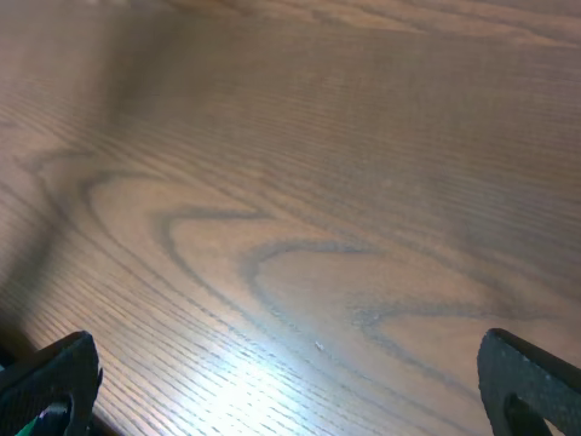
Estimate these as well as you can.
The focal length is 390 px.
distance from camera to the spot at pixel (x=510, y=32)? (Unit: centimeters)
28.5 centimeters
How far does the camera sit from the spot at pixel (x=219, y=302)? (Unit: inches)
11.9 inches
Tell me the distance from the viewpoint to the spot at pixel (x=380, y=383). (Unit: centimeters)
24.8 centimeters
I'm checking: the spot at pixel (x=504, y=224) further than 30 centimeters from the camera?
no
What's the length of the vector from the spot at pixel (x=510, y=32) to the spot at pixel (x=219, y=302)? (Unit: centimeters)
29.3 centimeters
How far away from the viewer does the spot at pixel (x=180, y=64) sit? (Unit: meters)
0.393 meters
